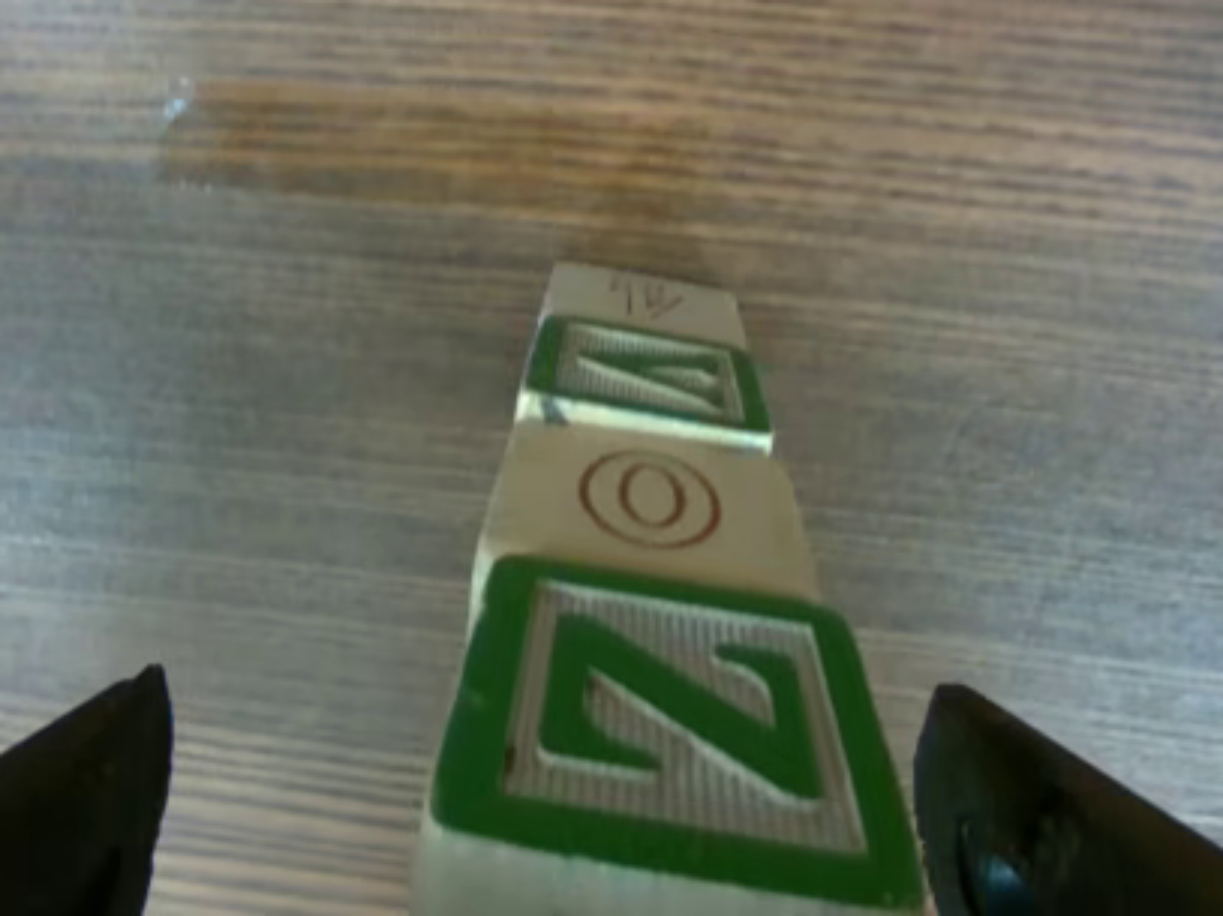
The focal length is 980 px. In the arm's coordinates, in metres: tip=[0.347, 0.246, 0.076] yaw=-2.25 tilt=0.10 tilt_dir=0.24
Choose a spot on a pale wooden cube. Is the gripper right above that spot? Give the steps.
Pale wooden cube: at (602, 295)
Where the gripper would land: (585, 393)
Offset right in the image ≈ 0.003 m
Offset up in the image ≈ 0.024 m
Image right, in the arm's axes = (cos(yaw), sin(yaw)) = (cos(-2.25), sin(-2.25)) = (-0.628, -0.778)
Image up, in the arm's axes = (-sin(yaw), cos(yaw)) = (0.778, -0.628)
Move = offset right × image right + offset up × image up = 0.003 × (-0.628, -0.778) + 0.024 × (0.778, -0.628) = (0.017, -0.017) m
Goal = tip + move = (0.347, 0.246) + (0.017, -0.017) = (0.364, 0.229) m
Length of the move = √(0.017² + (-0.017)²) = 0.024 m
Lined up (within 0.02 m)? 0.024 ≥ 0.02, so no
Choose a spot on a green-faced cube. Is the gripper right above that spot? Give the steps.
Green-faced cube: at (662, 782)
Where the gripper would land: (585, 393)
Offset right in the image ≈ 0.011 m
Offset up in the image ≈ 0.020 m, ignoring height (the point only appears below the landing spot because of the viewpoint)
Image right, in the arm's axes = (cos(yaw), sin(yaw)) = (cos(-2.25), sin(-2.25)) = (-0.628, -0.778)
Image up, in the arm's axes = (-sin(yaw), cos(yaw)) = (0.778, -0.628)
Move = offset right × image right + offset up × image up = 0.011 × (-0.628, -0.778) + 0.020 × (0.778, -0.628) = (0.009, -0.021) m
Goal = tip + move = (0.347, 0.246) + (0.009, -0.021) = (0.356, 0.225) m
Length of the move = √(0.009² + (-0.021)²) = 0.023 m
Lined up (within 0.02 m)? 0.023 ≥ 0.02, so no
